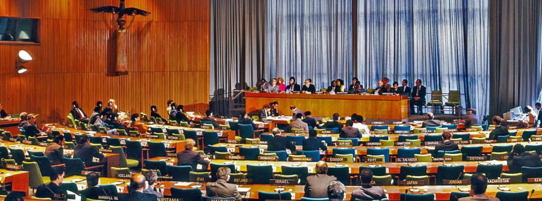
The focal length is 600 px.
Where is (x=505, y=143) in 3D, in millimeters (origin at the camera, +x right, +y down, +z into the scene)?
(4449, 811, 11224)

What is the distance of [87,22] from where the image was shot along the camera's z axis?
19.8 meters

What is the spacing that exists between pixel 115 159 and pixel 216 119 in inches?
259

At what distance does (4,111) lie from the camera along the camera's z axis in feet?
55.7

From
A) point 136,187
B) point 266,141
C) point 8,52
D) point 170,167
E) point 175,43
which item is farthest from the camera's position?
point 175,43

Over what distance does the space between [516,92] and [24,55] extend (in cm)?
1522

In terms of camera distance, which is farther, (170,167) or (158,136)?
(158,136)

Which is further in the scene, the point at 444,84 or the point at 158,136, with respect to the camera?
the point at 444,84

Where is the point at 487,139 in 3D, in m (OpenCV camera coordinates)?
(4.24, 0.76, 11.59)

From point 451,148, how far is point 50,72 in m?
13.7

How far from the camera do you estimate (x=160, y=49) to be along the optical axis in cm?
2116

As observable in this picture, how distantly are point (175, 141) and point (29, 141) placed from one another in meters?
3.07

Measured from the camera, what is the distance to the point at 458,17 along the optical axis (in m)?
19.8

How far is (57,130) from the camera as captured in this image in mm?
14228

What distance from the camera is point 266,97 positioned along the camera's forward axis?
19382 millimetres

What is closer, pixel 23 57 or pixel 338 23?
pixel 23 57

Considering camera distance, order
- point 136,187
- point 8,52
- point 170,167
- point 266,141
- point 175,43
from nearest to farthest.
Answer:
point 136,187 → point 170,167 → point 266,141 → point 8,52 → point 175,43

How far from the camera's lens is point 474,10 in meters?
19.6

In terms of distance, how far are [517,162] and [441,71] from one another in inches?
481

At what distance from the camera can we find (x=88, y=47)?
65.3 feet

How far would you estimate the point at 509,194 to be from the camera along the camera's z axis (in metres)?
6.51

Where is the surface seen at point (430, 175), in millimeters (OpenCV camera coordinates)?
(2326, 1085, 8625)

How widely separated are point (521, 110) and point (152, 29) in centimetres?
1258
